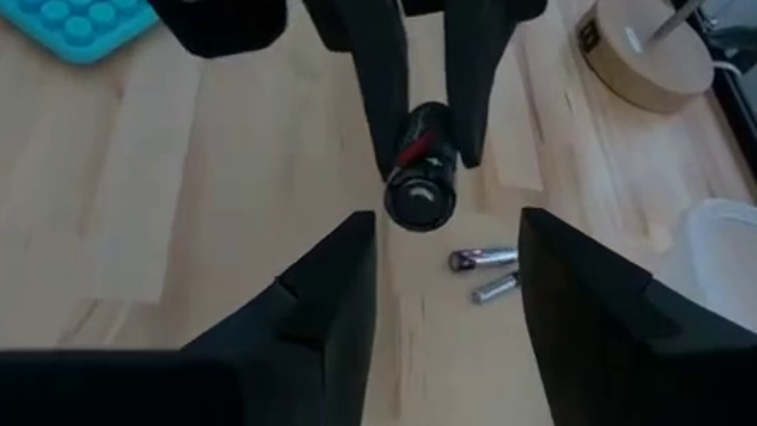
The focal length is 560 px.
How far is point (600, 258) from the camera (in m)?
0.080
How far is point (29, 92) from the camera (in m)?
0.348
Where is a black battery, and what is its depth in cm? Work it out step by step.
Location: (421, 198)
Opposite edges: (394, 166), (456, 166)
Size in the image = 456 - 394 = 62 px
Physical size ≈ 1.3 cm
Depth = focal length × physical size / size in the image = 560 × 1.3 / 62 = 11.7 cm
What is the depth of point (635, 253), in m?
0.442
